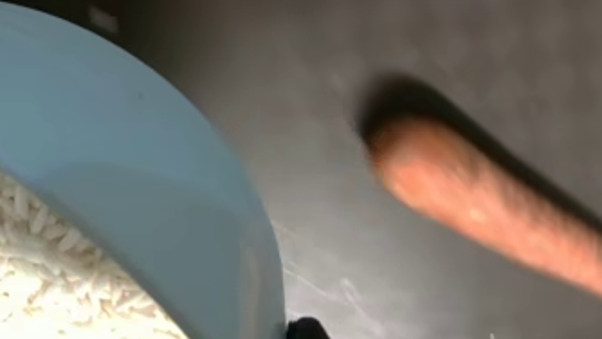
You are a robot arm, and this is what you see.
[request] Looking at this photo, what's the depth of the spot at pixel 17,85? A rough figure will do.
[reply] 0.07 m
[request] Looking at this photo, what's the depth of the small bowl at pixel 109,121? A rough figure will do.
[reply] 0.07 m
[request] Looking at this photo, what's the depth of the spot at pixel 519,166? A rough figure will do.
[reply] 0.21 m
[request] Looking at this photo, what's the depth of the spot at pixel 280,36? A rough figure will do.
[reply] 0.18 m
[request] Looking at this photo, what's the depth of the spot at pixel 309,228? A rough figure will do.
[reply] 0.20 m
